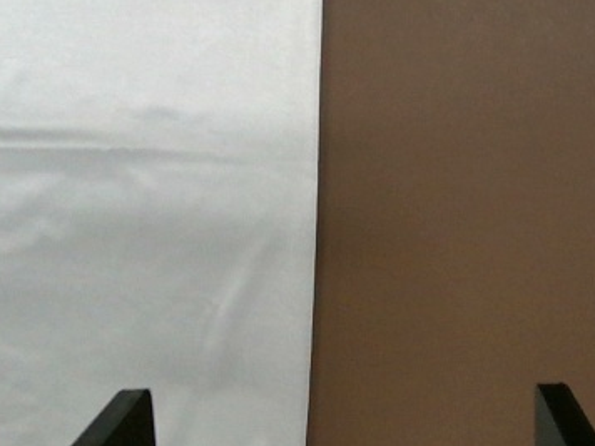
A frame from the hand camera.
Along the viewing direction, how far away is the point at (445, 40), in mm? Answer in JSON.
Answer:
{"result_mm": 545}
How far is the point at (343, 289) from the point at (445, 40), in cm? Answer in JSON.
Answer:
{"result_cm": 24.7}
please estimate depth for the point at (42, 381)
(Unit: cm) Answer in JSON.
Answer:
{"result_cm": 68.1}
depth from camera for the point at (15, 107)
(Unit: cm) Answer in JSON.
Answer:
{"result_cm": 61.6}
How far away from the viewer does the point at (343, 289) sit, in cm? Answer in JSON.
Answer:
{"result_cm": 61.5}
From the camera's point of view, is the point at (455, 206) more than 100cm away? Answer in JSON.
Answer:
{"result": false}
